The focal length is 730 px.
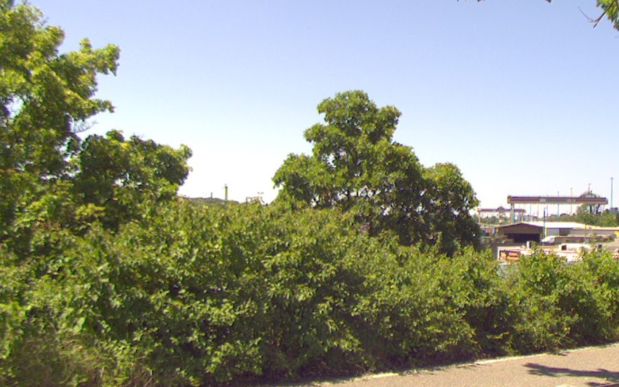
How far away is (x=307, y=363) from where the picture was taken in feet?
23.4

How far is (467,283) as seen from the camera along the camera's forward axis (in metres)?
8.86

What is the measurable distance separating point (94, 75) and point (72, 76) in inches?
64.3

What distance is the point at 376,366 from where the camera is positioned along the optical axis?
7.44 metres

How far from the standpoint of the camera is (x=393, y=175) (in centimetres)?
1479

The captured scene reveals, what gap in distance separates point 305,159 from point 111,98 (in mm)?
9263

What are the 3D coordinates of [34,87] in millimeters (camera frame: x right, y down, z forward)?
(-2759, -1012, 7713)

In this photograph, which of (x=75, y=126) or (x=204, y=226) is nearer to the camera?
(x=204, y=226)

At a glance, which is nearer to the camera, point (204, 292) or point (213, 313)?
point (213, 313)

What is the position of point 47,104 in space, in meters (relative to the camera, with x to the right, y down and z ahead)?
(-2.73, -0.88, 7.96)

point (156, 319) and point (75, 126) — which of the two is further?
point (75, 126)

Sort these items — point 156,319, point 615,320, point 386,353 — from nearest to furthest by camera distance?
1. point 156,319
2. point 386,353
3. point 615,320

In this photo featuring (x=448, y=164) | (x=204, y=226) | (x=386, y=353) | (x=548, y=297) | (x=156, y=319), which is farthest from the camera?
(x=448, y=164)

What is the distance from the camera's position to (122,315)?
6221 millimetres

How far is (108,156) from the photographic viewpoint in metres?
8.72

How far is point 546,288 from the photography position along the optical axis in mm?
10293

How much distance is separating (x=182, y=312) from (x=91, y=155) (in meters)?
3.13

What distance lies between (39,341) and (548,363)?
5.43m

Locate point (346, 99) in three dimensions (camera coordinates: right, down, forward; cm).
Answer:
(87, -202, 1655)

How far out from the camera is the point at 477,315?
393 inches

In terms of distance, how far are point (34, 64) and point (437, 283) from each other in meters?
5.04

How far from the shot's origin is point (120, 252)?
21.0 feet

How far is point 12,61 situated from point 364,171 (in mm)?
8765
